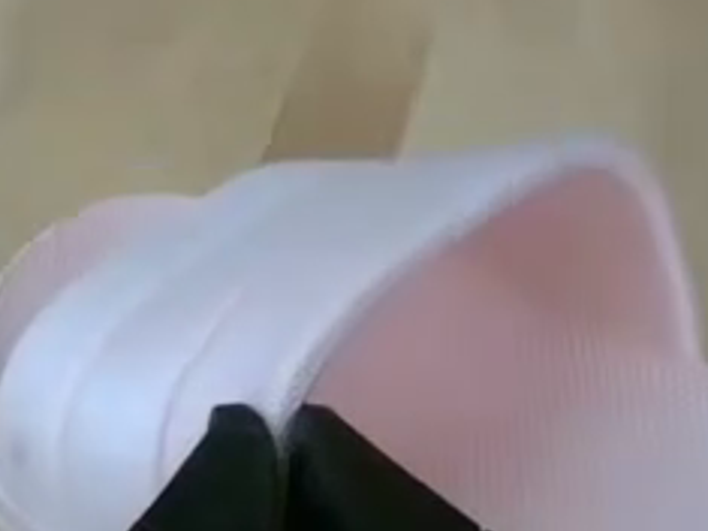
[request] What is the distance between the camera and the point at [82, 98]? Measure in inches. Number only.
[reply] 15
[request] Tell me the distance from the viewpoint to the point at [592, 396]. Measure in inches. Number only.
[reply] 7
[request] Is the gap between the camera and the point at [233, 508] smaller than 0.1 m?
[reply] yep
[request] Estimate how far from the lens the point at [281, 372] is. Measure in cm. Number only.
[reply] 11
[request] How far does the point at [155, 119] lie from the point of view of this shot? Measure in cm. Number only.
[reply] 37
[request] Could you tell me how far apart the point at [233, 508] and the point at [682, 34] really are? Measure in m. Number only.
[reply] 0.28
